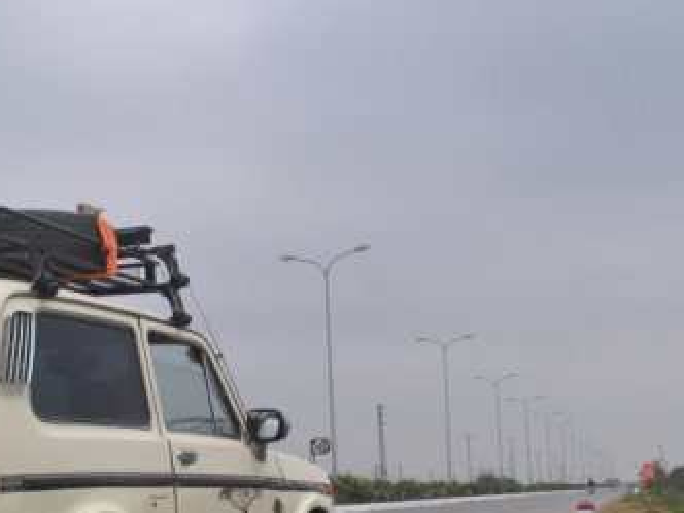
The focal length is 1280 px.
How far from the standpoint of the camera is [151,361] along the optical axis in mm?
6352

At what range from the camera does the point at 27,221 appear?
567 centimetres

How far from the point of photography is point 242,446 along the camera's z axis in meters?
7.01

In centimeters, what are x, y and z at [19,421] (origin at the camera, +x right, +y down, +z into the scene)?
(-126, 65, 492)

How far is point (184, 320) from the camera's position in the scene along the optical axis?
22.3 ft

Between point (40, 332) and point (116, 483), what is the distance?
73 centimetres

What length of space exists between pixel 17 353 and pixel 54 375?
1.33ft

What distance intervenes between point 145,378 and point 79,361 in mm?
600

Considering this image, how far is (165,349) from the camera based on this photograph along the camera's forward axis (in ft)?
21.7

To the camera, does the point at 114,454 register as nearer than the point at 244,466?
Yes

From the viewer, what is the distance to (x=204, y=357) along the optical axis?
709cm

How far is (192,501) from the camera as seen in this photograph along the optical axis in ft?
20.2

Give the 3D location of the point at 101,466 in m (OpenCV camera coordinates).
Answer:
(-1.02, 0.90, 5.38)

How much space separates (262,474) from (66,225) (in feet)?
6.17

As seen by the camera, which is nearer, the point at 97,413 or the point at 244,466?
the point at 97,413

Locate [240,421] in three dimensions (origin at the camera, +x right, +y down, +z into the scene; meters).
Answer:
(-0.57, 0.92, 7.14)

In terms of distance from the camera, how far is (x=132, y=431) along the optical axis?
231 inches

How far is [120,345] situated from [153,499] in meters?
0.80

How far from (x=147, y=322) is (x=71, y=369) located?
2.93 feet

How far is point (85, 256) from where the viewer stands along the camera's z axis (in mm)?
6171
